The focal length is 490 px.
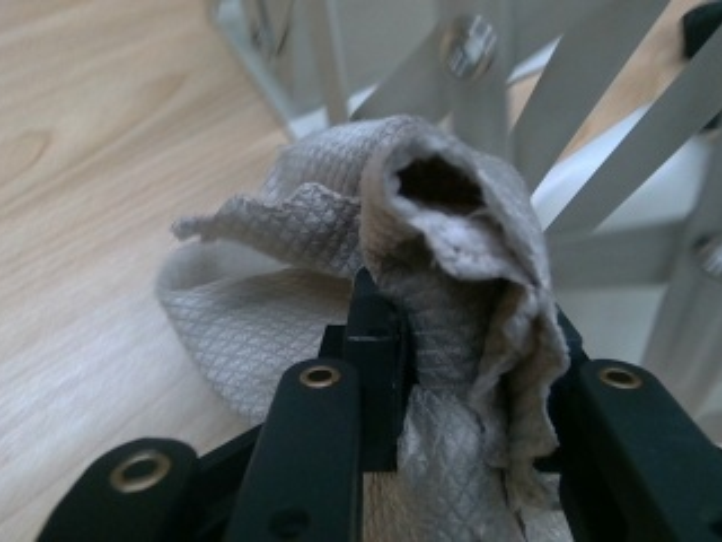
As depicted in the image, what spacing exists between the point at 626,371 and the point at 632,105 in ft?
0.600

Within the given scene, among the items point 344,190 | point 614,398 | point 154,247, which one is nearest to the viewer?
point 614,398

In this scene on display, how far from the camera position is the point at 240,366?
4.85 inches

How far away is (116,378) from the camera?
144 millimetres

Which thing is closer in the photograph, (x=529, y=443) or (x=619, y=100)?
(x=529, y=443)

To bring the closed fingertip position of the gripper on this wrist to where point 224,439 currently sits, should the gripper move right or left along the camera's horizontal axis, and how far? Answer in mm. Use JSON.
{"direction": "left", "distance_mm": 53}

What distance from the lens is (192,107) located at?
18.4cm

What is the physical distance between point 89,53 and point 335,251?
150 mm

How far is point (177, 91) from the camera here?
18.6cm

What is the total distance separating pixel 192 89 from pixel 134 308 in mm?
87

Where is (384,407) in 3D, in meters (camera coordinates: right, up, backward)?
(0.004, -0.021, -0.077)

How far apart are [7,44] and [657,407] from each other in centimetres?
23.2

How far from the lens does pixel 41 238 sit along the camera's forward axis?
0.158 meters

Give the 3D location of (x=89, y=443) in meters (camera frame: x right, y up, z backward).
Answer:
(-0.073, -0.047, -0.137)

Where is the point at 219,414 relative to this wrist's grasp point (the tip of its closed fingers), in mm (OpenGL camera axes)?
(-55, -31, -23)

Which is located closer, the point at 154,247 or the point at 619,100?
the point at 154,247

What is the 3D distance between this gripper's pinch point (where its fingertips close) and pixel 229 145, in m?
0.106

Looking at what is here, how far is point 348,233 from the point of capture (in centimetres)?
9.9

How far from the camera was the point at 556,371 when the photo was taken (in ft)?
0.232

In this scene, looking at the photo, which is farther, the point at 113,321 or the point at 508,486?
the point at 113,321

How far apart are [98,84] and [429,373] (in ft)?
0.557

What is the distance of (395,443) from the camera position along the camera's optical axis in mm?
79

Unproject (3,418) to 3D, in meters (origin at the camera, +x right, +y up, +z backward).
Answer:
(-0.096, -0.040, -0.137)

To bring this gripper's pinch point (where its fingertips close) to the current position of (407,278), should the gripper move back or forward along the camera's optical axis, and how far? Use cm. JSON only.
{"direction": "back", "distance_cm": 2.9}

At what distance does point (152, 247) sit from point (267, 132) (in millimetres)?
59

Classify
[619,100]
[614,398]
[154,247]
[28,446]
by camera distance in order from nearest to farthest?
[614,398]
[28,446]
[154,247]
[619,100]

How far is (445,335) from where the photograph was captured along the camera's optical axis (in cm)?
8.1
